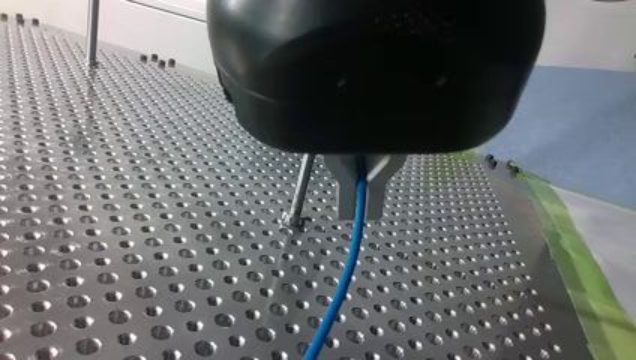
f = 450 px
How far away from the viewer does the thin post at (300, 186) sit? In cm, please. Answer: 31.2 cm
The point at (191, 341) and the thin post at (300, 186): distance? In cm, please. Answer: 14.1 cm
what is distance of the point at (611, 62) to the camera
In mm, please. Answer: 1130 mm
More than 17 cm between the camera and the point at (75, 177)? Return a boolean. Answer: True
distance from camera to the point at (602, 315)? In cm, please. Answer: 31.1 cm
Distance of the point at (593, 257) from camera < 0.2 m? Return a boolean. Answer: False
